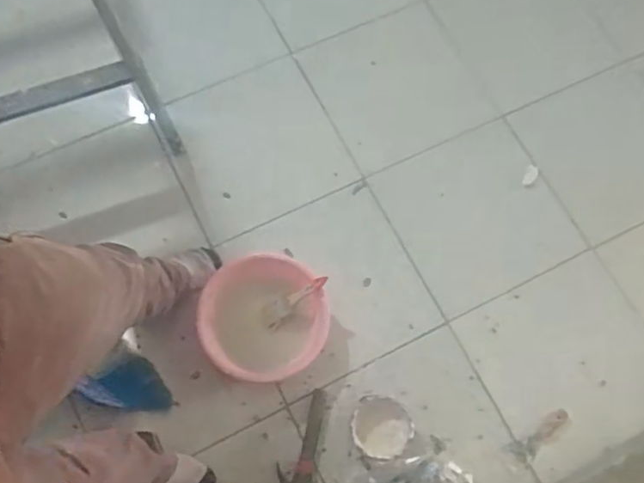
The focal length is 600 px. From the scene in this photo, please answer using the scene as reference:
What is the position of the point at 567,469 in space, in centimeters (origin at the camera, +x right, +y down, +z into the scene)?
(51.9, 48.1, 123.0)

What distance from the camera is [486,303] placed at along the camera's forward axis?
1356 millimetres

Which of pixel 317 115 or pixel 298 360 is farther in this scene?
pixel 317 115

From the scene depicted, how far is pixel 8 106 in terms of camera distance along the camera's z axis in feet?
3.98

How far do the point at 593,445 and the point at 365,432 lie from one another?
1.607ft

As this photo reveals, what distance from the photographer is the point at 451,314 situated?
1.35 metres

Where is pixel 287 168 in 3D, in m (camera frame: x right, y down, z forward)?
(-0.083, -0.180, 1.480)

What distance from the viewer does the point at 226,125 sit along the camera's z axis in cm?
149.5

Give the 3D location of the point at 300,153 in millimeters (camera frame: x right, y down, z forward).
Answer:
(-52, -217, 1488)

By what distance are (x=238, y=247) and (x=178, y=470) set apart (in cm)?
51.1

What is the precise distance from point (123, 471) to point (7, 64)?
109.7 cm

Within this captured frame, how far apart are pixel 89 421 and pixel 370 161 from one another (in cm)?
86.8

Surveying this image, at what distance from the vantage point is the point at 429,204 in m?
1.42

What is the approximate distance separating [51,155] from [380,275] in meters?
0.84

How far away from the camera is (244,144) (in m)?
1.49

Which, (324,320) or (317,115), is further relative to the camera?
(317,115)

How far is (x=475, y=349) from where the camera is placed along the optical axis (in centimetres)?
132.3

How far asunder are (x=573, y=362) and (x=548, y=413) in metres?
0.13

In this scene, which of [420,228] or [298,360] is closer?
[298,360]

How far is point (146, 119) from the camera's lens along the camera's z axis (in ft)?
4.61

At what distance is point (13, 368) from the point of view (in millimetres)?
502
